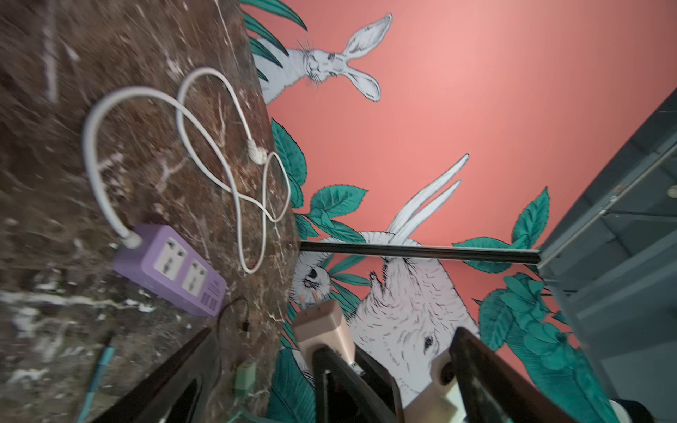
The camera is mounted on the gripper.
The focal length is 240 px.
How much do the fingers need to go left or right to get in line with the charger block in centimetres? Leave out the unit. Use signs: + is left.
17.3
How much more forward travel do the fingers need to be level with the charger block in centimetres? Leave out the unit.
13.1
